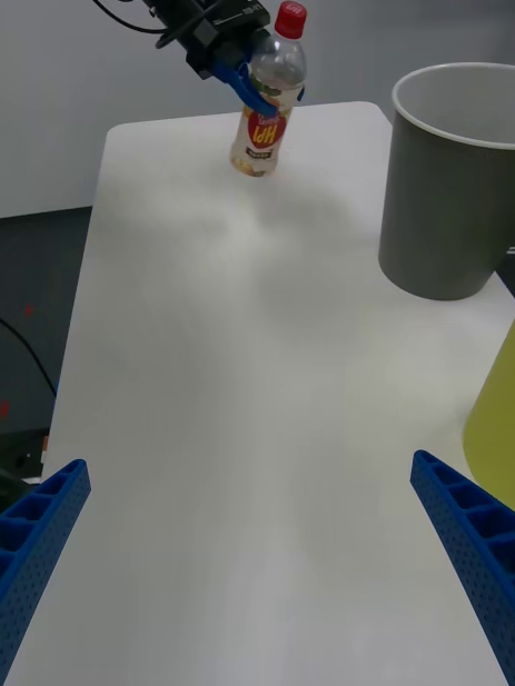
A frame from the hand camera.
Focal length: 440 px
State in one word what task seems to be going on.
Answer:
Sorting
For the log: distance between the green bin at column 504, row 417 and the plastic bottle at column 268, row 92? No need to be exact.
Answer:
around 465 millimetres
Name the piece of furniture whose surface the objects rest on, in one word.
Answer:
Table
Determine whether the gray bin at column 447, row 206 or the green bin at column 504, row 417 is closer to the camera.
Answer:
the green bin
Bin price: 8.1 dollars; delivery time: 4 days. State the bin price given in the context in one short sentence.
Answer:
The bin price is 8.1 dollars.
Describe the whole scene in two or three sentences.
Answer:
A white tabletop is seen from above, with blue gripper fingers at the lower left and right edges. At the far end, another blue gripper is at a clear plastic bottle with a red cap. A dark gray bin stands on the right, and part of a yellow-green container shows below it.
